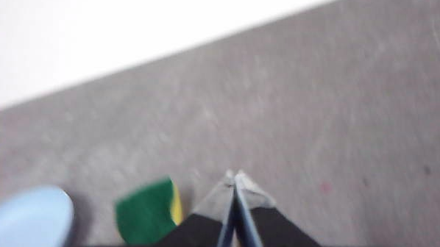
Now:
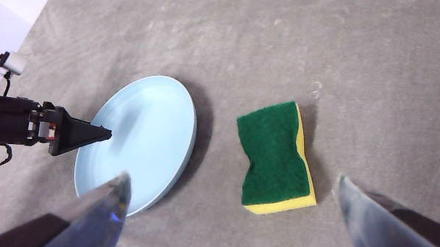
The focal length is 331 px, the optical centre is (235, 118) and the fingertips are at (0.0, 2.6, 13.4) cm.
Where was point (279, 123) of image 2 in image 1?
[156, 197]
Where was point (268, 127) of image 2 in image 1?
[145, 203]
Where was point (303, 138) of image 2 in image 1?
[179, 208]
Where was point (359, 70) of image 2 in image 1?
[228, 157]
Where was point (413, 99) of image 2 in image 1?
[268, 171]
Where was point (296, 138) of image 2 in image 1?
[170, 206]
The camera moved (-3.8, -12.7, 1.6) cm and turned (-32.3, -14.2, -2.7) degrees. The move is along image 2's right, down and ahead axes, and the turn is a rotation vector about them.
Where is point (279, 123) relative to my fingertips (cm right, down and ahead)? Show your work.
Same point in image 1: (156, 197)
Lens distortion: small
Without the rotation = (156, 197) rotated by (32.3, 14.2, 2.7) degrees = (241, 2)
Disparity in y = 2 − 123 = -121 px
Pixels from centre = 2 − 118 = -116 px
Depth = (focal length × move down − pixels from centre × move ahead) ÷ disparity = (331 × (-12.7) − (-116) × 1.6) ÷ (-121) = (-4203.7 − (-185.6)) ÷ (-121) = -4018.1 ÷ (-121) = 33.2 cm
Right of the camera = (x − centre x) × depth ÷ focal length = (279 − 235) × 33.2 ÷ 331 = 4.4 cm
Down from the camera = (y − centre y) × depth ÷ focal length = (123 − 118) × 33.2 ÷ 331 = 0.5 cm
Offset = (right, down, depth) − fingertips = (4.4, 0.5, 33.2) − (0.0, 2.6, 13.4) = (4.4, -2.1, 19.8) cm
Between the fingers? no
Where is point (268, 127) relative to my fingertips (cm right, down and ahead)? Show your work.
Same point in image 1: (145, 203)
Lens distortion: small
Without the rotation = (145, 203) rotated by (32.3, 14.2, 2.7) degrees = (231, 8)
Disparity in y = 8 − 127 = -119 px
Pixels from centre = 8 − 118 = -110 px
Depth = (focal length × move down − pixels from centre × move ahead) ÷ disparity = (331 × (-12.7) − (-110) × 1.6) ÷ (-119) = (-4203.7 − (-176)) ÷ (-119) = -4027.7 ÷ (-119) = 33.8 cm
Right of the camera = (x − centre x) × depth ÷ focal length = (268 − 235) × 33.8 ÷ 331 = 3.4 cm
Down from the camera = (y − centre y) × depth ÷ focal length = (127 − 118) × 33.8 ÷ 331 = 0.9 cm
Offset = (right, down, depth) − fingertips = (3.4, 0.9, 33.8) − (0.0, 2.6, 13.4) = (3.4, -1.7, 20.4) cm
Between the fingers? no
